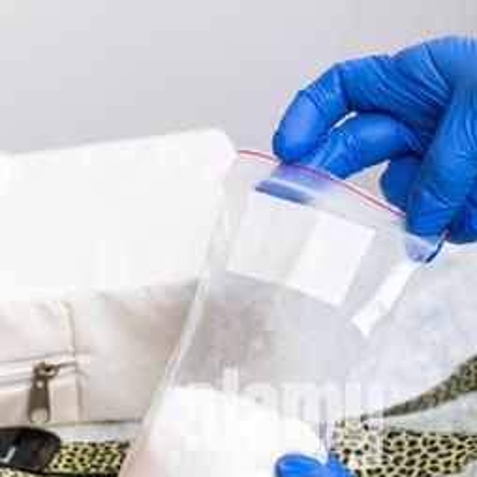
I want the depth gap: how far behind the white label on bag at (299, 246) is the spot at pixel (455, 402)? 16 centimetres
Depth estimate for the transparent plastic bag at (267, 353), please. 94 centimetres
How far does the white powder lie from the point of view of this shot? 90 centimetres
